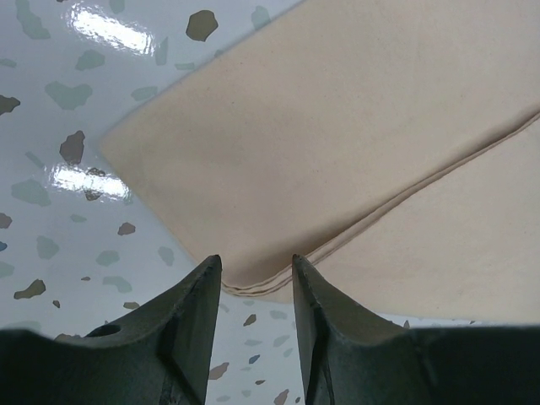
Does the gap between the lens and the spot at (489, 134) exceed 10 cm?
yes

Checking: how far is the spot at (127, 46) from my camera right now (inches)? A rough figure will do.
7 in

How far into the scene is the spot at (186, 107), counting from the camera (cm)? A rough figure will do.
20 cm

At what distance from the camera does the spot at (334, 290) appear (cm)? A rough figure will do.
10 cm

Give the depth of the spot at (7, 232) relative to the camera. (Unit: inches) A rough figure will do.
8 in

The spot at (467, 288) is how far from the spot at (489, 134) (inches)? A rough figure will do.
6 in

